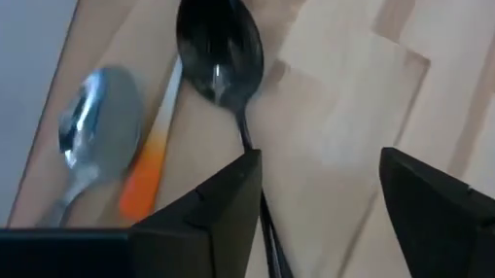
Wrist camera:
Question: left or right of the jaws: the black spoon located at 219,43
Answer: Left, I think.

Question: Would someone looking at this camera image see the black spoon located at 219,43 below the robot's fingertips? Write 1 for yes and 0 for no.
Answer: 0.

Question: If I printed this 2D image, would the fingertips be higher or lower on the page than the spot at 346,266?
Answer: The fingertips are higher in the 2D image.

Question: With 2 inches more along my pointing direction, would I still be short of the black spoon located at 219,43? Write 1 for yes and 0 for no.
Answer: 1

